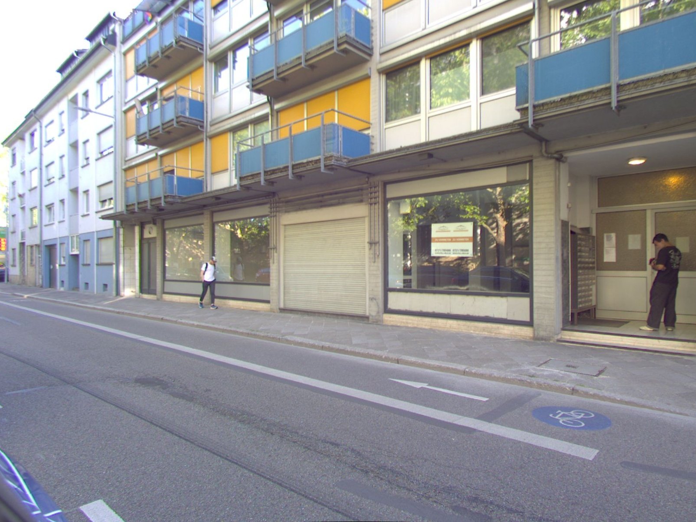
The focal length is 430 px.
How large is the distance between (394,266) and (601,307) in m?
4.66

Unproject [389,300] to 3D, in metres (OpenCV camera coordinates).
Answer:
(0.98, 0.91, 10.31)

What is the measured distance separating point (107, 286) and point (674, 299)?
23794mm

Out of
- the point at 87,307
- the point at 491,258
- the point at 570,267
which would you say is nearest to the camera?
the point at 570,267

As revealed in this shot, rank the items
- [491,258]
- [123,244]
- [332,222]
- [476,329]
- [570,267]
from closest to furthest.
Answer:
[570,267] < [476,329] < [332,222] < [491,258] < [123,244]

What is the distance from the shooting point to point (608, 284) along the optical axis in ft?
30.3

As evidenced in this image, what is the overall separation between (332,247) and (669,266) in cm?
740

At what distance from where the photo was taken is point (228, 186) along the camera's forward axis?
15237 millimetres

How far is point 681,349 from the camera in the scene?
658 centimetres

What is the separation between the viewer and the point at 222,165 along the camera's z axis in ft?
50.7

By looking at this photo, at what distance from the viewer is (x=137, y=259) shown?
2017 cm

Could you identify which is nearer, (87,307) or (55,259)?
(87,307)

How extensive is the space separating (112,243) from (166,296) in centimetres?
532

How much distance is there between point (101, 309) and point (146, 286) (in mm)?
2798

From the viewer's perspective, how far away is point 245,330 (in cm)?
1037

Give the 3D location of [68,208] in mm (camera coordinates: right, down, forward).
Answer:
(-17520, -3216, 27840)

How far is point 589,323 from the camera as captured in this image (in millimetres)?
8325

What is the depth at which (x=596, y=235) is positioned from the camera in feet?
30.1

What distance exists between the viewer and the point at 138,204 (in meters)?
16.9

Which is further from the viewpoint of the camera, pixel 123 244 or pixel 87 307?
pixel 123 244

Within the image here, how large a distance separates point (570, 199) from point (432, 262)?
1132 cm

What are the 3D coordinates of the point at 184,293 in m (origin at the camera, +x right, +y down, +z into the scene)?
(-6.43, 1.25, 17.33)
